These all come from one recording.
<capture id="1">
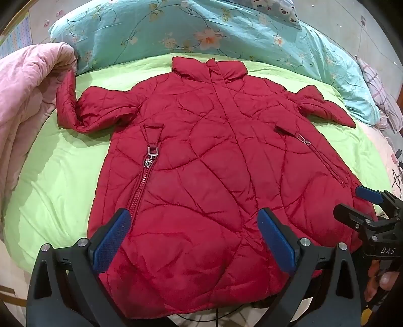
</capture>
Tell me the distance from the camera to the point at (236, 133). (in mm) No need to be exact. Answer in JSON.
{"result_mm": 288}
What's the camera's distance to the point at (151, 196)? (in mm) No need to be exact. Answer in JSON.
{"result_mm": 210}
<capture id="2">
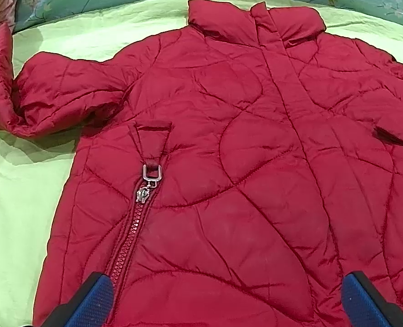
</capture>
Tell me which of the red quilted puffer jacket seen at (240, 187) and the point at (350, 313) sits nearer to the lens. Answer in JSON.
{"result": "point at (350, 313)"}
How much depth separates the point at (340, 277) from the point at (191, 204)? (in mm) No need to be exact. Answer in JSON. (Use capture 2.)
{"result_mm": 47}
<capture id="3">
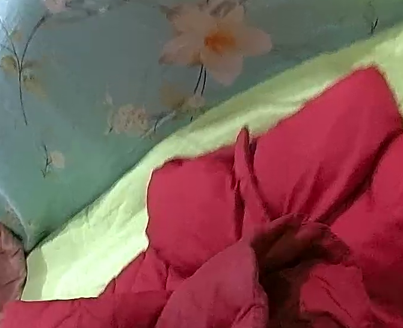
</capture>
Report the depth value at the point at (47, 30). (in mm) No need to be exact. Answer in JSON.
{"result_mm": 383}
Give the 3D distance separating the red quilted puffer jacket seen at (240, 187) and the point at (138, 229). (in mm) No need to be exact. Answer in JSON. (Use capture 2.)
{"result_mm": 94}
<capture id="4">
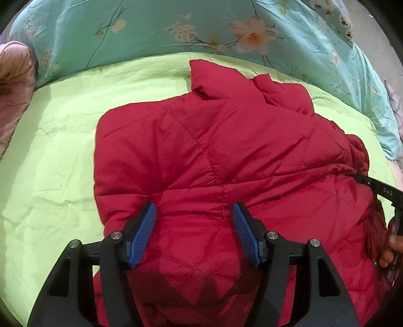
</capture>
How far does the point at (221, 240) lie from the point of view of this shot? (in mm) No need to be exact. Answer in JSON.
{"result_mm": 107}
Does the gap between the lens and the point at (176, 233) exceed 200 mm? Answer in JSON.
{"result": false}
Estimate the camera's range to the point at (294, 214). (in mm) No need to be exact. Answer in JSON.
{"result_mm": 112}
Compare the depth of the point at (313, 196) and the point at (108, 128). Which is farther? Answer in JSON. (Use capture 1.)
{"result": "point at (108, 128)"}
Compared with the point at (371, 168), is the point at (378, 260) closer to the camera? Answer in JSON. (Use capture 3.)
{"result": true}
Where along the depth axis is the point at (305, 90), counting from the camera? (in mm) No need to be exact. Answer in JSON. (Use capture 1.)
{"result_mm": 340}
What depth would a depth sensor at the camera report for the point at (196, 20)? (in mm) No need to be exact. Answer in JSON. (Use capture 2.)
{"result_mm": 459}
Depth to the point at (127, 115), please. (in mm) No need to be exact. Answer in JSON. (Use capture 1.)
{"result_mm": 288}
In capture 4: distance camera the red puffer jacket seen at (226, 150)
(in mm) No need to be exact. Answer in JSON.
{"result_mm": 128}
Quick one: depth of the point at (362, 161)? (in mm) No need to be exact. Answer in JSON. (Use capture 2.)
{"result_mm": 253}
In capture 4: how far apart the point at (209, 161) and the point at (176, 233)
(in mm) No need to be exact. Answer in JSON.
{"result_mm": 63}
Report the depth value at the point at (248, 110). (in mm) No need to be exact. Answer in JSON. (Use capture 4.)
{"result_mm": 145}
